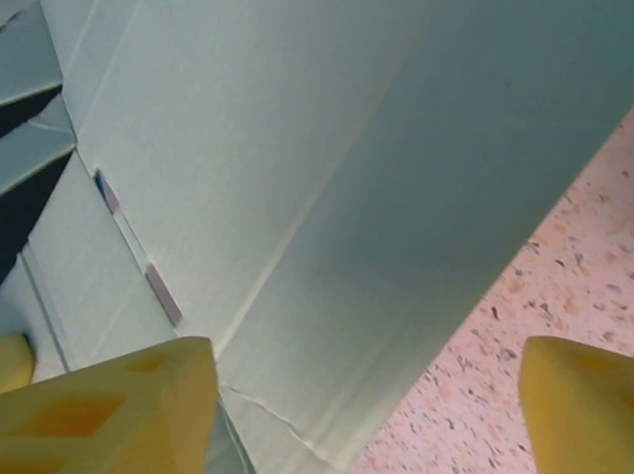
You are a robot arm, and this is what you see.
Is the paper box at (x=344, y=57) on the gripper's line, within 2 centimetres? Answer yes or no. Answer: no
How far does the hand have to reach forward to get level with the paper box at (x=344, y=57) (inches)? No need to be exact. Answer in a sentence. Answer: In the gripper's forward direction, the gap from the tips to the paper box at (x=344, y=57) measures 2 inches.
